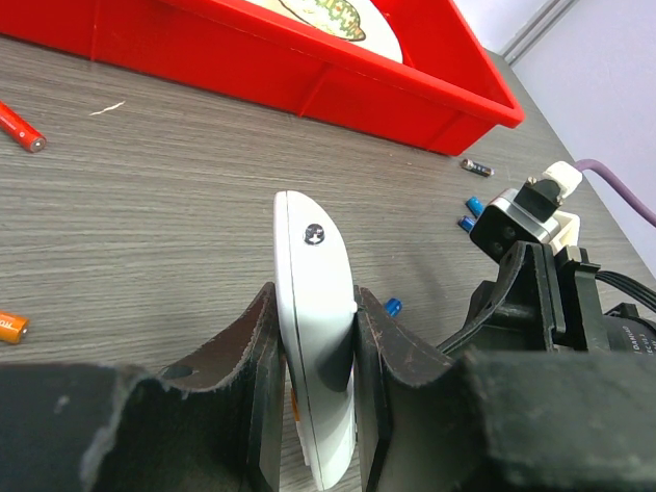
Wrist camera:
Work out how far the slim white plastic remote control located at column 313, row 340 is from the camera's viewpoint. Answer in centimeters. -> Its depth is about 10.0 centimeters.
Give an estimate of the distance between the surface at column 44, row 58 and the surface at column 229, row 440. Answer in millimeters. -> About 279 millimeters apart.
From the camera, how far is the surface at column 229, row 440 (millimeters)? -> Approximately 56 millimeters.
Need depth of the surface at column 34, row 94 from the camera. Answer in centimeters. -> Roughly 22.6 centimeters from the viewpoint.
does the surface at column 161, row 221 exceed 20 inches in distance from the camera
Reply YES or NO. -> NO
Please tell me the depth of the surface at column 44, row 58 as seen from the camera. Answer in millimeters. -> About 242 millimeters.
